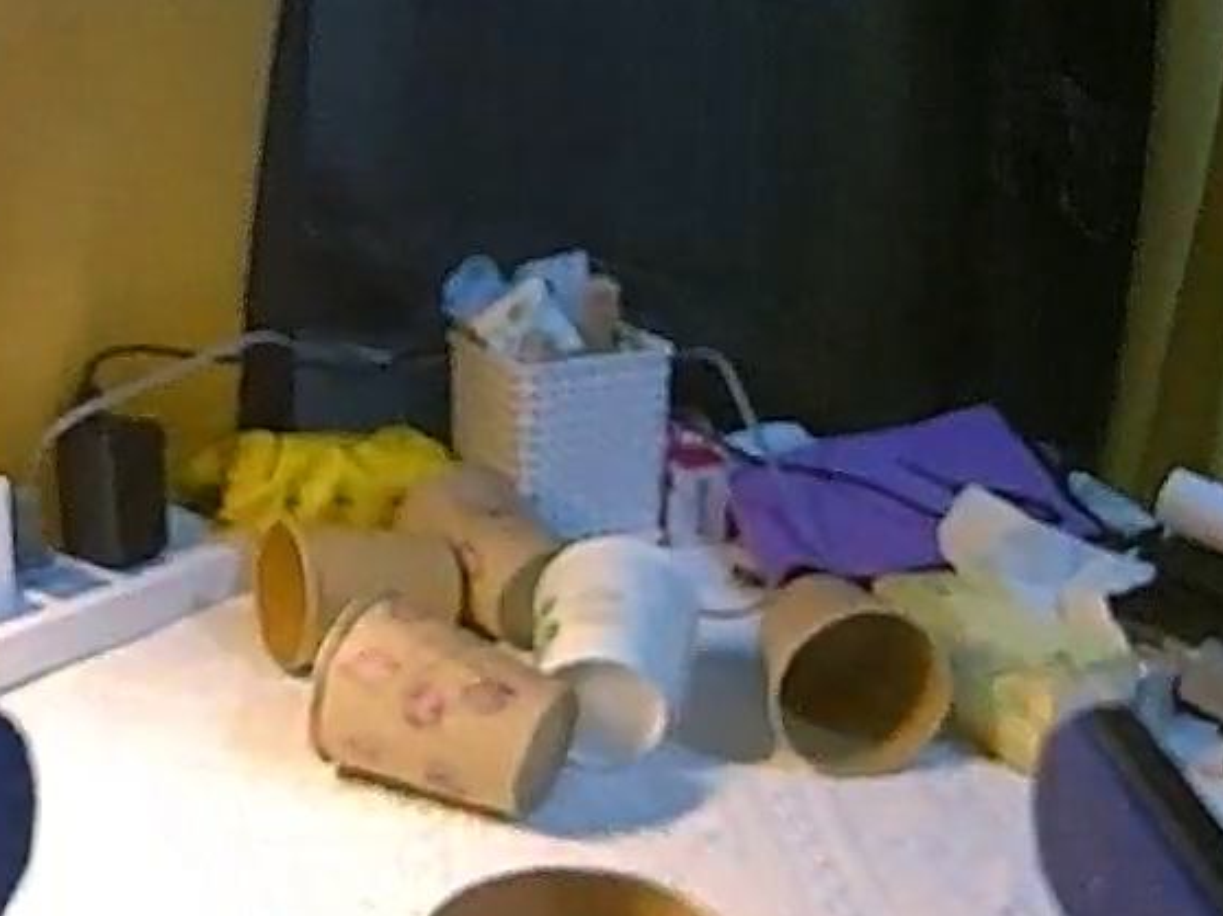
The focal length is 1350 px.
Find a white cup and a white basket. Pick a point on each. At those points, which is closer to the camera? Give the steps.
White cup: at (612, 608), depth ≈ 53.7 cm
White basket: at (575, 430), depth ≈ 72.3 cm
Comparison: 53.7 < 72.3
Answer: white cup
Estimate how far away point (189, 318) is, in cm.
66.4
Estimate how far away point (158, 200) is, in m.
0.632
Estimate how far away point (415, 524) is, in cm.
65.2
